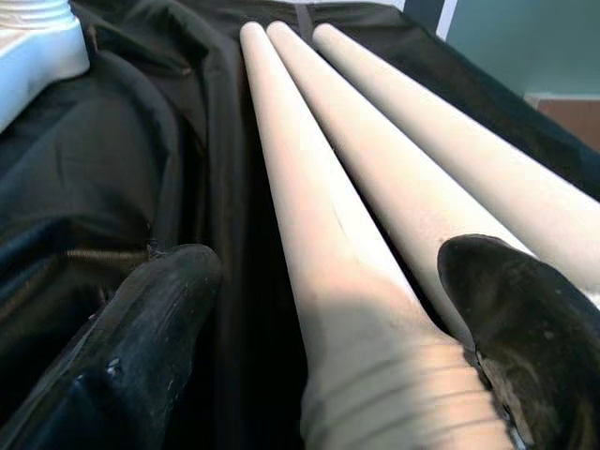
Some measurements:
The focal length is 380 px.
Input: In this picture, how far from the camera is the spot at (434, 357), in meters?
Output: I'd say 0.082 m.
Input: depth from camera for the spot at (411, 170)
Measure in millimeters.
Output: The spot at (411, 170) sits about 151 mm away.
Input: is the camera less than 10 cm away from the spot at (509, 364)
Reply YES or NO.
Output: YES
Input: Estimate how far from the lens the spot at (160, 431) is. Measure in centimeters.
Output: I'd say 6.8 cm.
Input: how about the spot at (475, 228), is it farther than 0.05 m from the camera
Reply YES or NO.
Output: YES
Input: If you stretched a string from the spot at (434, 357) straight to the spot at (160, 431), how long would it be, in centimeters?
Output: About 5.7 cm apart.
